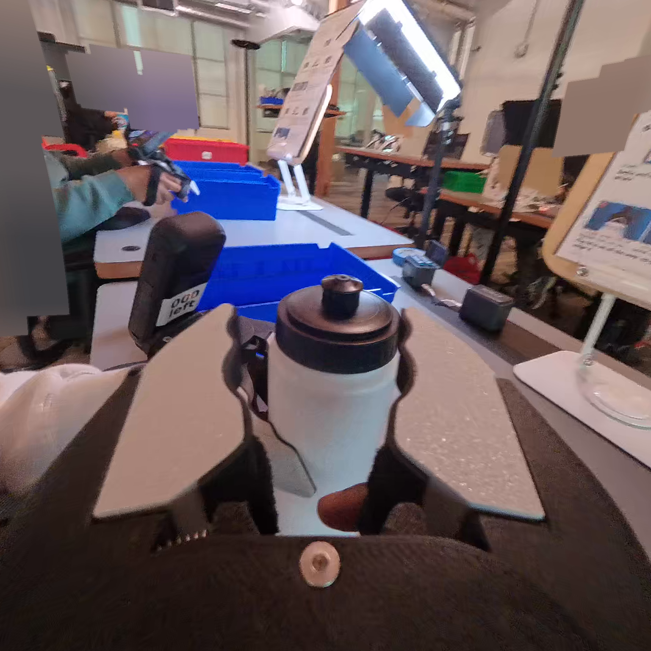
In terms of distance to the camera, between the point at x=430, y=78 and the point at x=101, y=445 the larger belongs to the point at x=430, y=78.
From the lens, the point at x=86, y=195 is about 28 inches away.
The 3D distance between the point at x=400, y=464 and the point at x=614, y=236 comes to 20 inches.
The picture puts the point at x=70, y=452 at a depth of 3 inches.
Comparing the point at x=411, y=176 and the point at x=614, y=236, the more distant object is the point at x=411, y=176.
